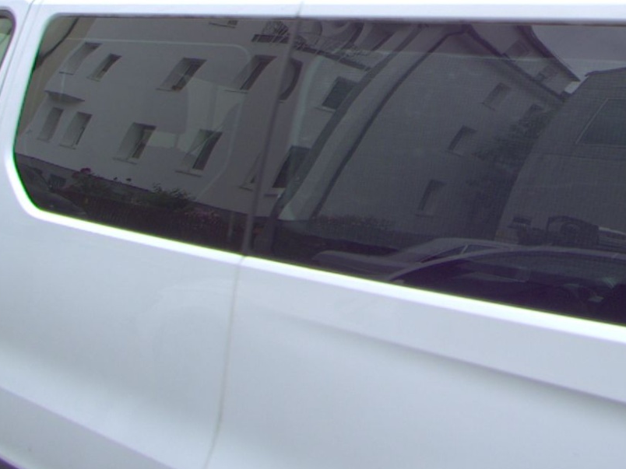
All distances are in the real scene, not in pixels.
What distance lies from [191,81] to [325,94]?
53 cm

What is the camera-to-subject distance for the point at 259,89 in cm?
200

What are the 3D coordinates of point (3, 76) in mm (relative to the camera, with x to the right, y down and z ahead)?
(-1002, -516, 2810)

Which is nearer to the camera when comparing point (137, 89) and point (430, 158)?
point (430, 158)

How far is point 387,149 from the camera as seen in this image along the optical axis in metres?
1.66

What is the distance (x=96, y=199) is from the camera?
255 cm

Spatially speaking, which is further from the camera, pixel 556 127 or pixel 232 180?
pixel 232 180

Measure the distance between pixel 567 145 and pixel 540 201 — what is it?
0.18 meters

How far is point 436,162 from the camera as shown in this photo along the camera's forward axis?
5.17ft

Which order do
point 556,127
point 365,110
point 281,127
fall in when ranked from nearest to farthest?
point 556,127 < point 365,110 < point 281,127

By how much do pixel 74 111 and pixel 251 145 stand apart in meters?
1.00

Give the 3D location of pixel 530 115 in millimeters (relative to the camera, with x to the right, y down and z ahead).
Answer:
(425, -225, 1465)

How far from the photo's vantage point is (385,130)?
1.67 metres

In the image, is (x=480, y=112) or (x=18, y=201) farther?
(x=18, y=201)

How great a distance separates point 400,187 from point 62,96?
147 centimetres

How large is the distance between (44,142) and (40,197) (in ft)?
1.04

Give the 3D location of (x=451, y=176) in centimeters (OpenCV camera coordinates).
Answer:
(27, -11, 152)

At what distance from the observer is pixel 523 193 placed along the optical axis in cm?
145

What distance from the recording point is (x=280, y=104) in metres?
1.92

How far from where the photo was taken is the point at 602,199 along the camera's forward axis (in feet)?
4.32

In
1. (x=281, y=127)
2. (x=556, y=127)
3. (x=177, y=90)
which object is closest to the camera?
(x=556, y=127)

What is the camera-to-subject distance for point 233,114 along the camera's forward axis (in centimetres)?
199

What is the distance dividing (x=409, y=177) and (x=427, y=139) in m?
0.13
